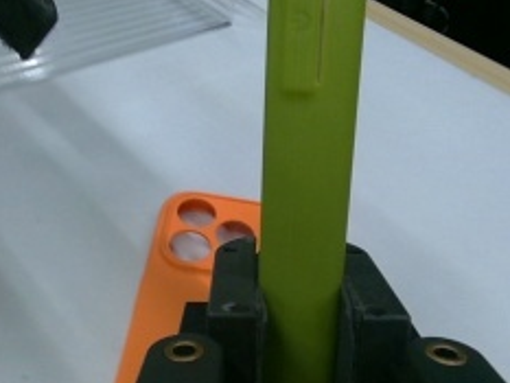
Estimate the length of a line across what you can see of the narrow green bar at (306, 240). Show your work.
Real size ≈ 1.4 cm
Edge pixels: (263, 238), (344, 242)
Apparent size = √((344 − 263)² + (242 − 238)²) = 81 px
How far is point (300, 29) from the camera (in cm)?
7.0
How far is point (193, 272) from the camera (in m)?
0.19
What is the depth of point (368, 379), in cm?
7.4
